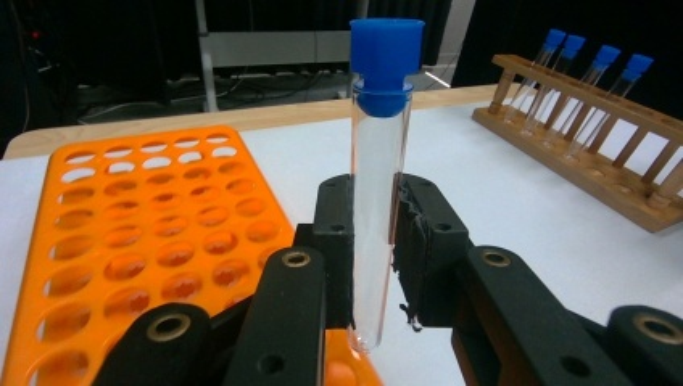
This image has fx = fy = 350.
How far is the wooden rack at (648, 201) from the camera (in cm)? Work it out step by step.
True span ≈ 9.0 cm
Opposite edges: (571, 181), (606, 94)
Span in the image = √((606 - 571)² + (181 - 94)²) = 94 px
Distance = focal length × true span / span in the image = 350 × 9.0 / 94 = 33.5 cm
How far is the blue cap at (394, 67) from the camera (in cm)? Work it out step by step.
True span ≈ 1.2 cm
Opposite edges: (351, 67), (418, 67)
Span in the image = 418 - 351 = 67 px
Distance = focal length × true span / span in the image = 350 × 1.2 / 67 = 6.3 cm
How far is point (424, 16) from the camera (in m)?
2.382
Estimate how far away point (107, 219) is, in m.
0.191
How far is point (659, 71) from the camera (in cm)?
90.3
